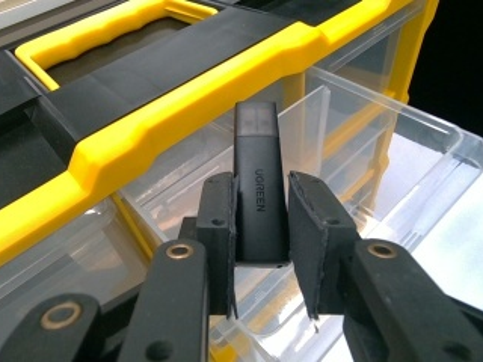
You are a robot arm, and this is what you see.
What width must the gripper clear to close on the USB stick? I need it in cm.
Approximately 1.3 cm.

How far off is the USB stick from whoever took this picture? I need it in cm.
Approximately 9.3 cm.

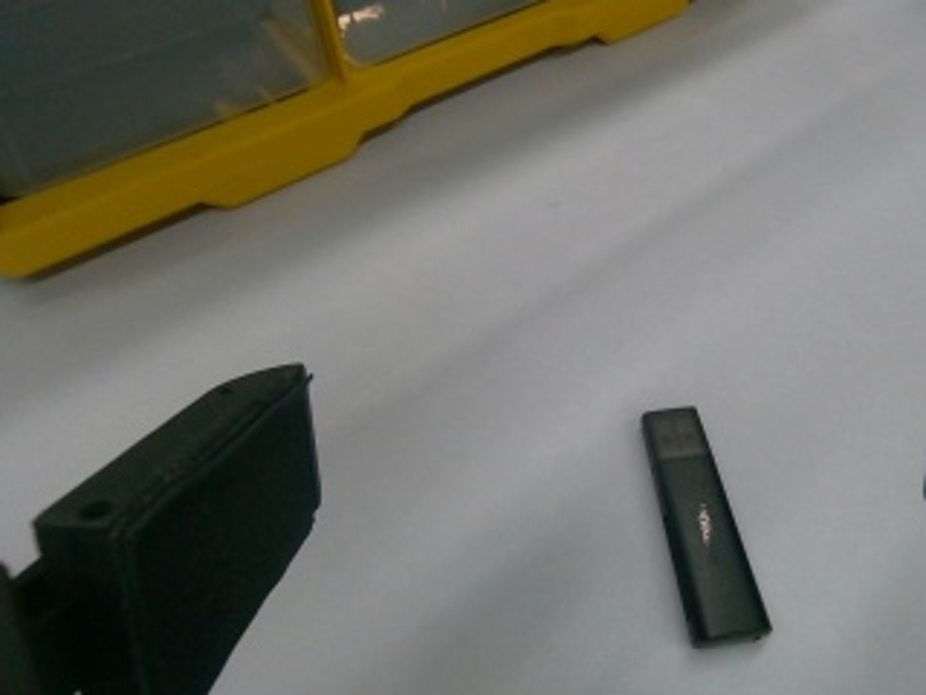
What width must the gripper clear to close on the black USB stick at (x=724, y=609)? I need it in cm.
Approximately 1.6 cm.

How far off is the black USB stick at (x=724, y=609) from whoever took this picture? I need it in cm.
Approximately 14.5 cm.

